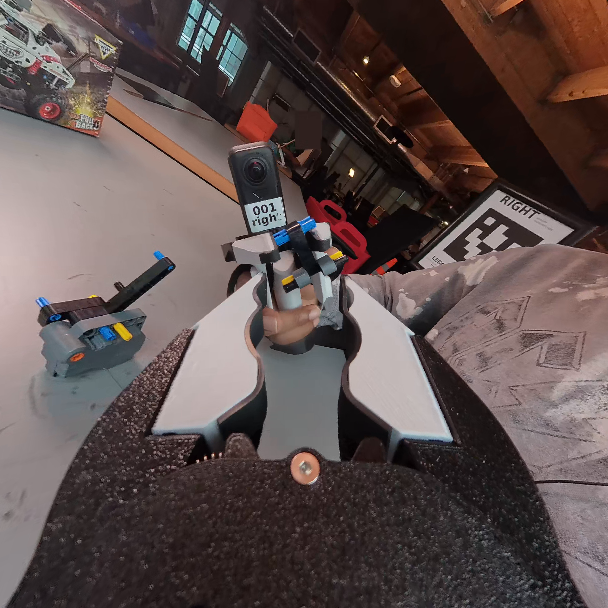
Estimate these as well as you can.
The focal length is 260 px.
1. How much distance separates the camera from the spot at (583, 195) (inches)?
About 143.4 in
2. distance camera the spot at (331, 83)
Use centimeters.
About 476.2 cm
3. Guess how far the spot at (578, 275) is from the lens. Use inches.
About 10.3 in
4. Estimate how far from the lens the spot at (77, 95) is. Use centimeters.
About 36.5 cm
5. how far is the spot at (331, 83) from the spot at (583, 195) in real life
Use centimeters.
About 447.3 cm
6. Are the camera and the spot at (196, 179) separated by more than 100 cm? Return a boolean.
False
